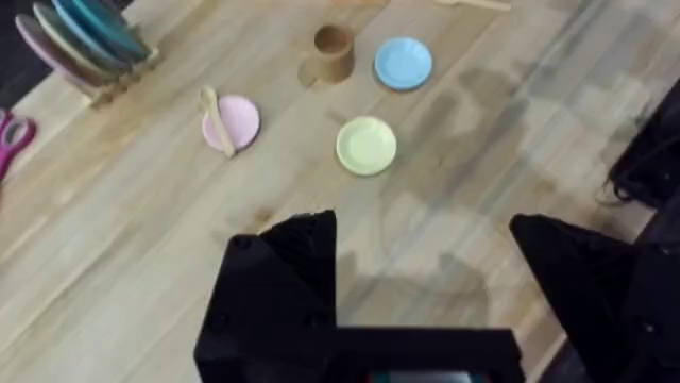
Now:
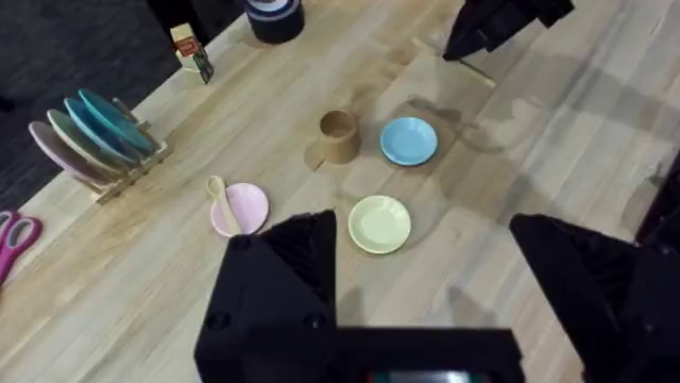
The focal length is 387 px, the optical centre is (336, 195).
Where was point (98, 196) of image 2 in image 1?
[90, 100]
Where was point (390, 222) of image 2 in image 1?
[377, 145]
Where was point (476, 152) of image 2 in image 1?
[469, 81]
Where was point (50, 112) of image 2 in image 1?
[36, 5]
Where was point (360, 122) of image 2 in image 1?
[356, 40]
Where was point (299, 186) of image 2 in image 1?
[290, 103]
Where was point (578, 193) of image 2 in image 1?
[562, 127]
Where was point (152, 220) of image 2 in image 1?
[145, 128]
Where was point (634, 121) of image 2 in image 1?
[632, 58]
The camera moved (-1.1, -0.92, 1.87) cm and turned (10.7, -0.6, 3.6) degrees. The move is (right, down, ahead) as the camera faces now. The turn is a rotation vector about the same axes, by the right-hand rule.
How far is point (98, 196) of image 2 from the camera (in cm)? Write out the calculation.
Match in image 1: (90, 100)
Lens distortion: small
With the camera's turn undone = (90, 100) rotated by (-10.7, 0.6, -3.6) degrees = (98, 189)
Shift in y = 189 − 196 = -7 px, too small to triangulate
Depth by eye ≈ 54.7 cm
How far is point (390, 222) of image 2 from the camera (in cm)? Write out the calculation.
Match in image 1: (377, 145)
Lens distortion: small
With the camera's turn undone = (377, 145) rotated by (-10.7, 0.6, -3.6) degrees = (380, 215)
Shift in x = 380 − 390 = -10 px
Pixels from centre = 380 − 336 = 44 px
Depth = (focal length × move right − pixels from centre × move ahead) ÷ shift = (387 × (-1.1) − 44 × 1.87) ÷ (-10) = (-425.7 − 82.28) ÷ (-10) = -507.98 ÷ (-10) = 50.8 cm
